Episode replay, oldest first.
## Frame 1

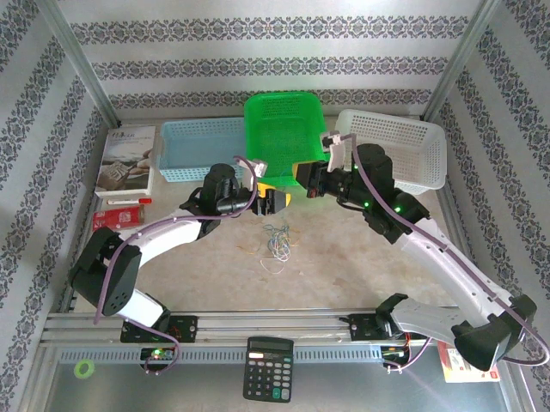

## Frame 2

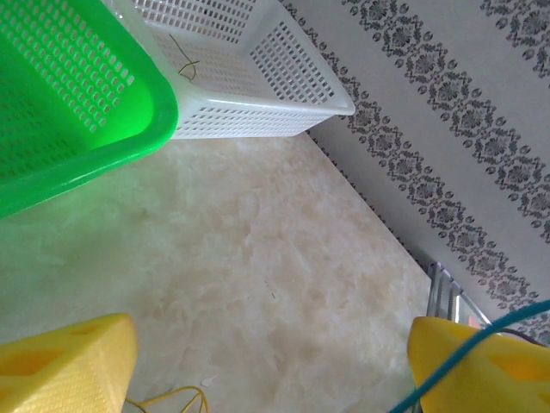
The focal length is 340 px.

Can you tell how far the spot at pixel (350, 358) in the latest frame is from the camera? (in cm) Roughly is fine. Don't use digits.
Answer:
thirty-eight centimetres
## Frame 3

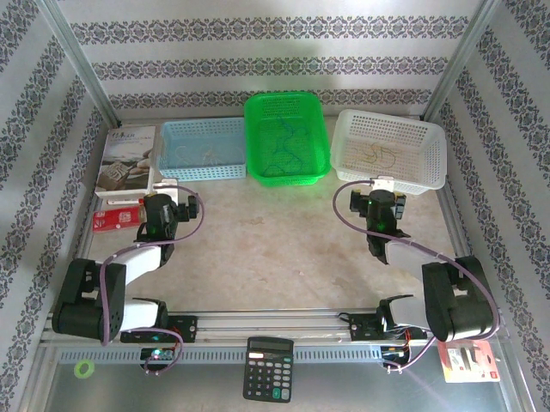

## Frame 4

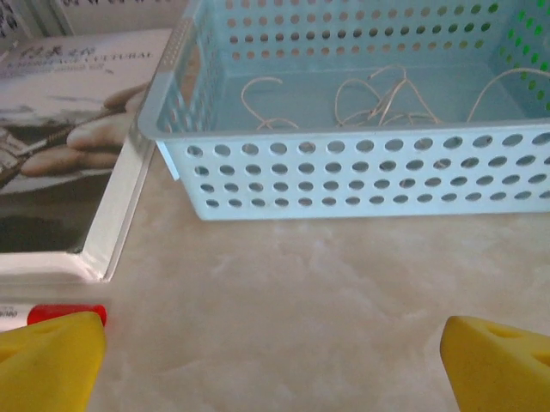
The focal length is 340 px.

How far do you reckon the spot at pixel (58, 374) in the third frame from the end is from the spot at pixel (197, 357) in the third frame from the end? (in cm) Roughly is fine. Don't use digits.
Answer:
twenty-three centimetres
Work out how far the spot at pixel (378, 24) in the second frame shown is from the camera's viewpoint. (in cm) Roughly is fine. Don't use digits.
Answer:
fifty-seven centimetres
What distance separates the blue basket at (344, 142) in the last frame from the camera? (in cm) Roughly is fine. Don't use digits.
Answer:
seventeen centimetres
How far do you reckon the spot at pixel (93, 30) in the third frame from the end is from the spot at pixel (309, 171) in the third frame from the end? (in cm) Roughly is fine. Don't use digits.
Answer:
thirty-five centimetres
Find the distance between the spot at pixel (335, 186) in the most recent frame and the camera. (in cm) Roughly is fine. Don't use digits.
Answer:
twenty centimetres
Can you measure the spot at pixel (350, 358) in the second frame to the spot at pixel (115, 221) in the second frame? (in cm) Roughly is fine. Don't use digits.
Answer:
twenty-nine centimetres
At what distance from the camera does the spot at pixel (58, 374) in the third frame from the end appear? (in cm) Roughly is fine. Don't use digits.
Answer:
six centimetres
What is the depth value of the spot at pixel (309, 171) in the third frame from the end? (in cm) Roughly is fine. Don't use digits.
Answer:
fifty-five centimetres
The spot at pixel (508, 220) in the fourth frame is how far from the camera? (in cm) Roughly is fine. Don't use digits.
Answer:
twenty-two centimetres
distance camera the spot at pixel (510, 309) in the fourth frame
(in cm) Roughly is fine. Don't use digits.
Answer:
nineteen centimetres
